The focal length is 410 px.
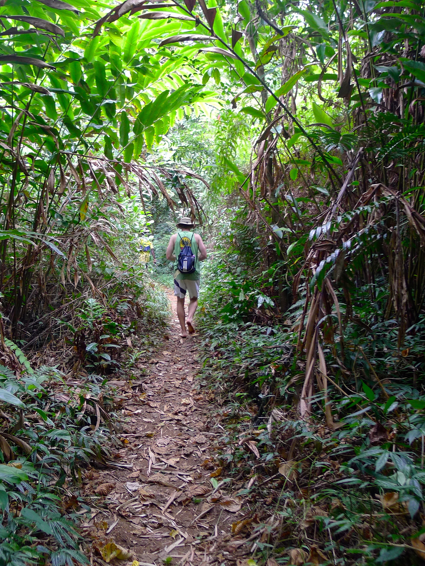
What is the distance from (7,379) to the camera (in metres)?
1.79

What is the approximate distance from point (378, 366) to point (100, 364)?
2.22 m

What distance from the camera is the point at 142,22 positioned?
2.76 metres

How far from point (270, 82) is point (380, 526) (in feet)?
19.5

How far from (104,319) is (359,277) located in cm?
232

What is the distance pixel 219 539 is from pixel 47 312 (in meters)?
2.49

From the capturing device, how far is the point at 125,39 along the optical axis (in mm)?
2724

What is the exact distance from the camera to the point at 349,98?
232 centimetres

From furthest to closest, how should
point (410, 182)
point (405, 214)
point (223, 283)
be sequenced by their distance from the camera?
point (223, 283) → point (410, 182) → point (405, 214)

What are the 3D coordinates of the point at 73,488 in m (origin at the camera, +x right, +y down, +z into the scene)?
(-0.71, 1.04, 2.12)

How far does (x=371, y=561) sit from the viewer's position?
4.39 ft

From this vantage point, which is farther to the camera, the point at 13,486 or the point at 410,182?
the point at 410,182

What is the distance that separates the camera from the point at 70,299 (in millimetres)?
3831

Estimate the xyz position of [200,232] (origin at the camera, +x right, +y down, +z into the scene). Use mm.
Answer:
(-283, -1125, 9003)

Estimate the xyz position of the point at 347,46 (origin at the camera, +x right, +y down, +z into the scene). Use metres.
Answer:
(0.73, -1.28, 2.16)

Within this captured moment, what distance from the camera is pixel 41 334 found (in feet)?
11.5

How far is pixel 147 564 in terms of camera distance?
185cm

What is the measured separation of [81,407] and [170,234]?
1070cm

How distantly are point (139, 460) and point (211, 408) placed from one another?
792 millimetres

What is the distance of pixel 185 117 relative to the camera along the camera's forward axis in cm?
380

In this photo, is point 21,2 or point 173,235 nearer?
point 21,2

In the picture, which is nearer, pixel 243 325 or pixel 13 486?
pixel 13 486

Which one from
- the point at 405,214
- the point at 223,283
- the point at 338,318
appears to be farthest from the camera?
the point at 223,283
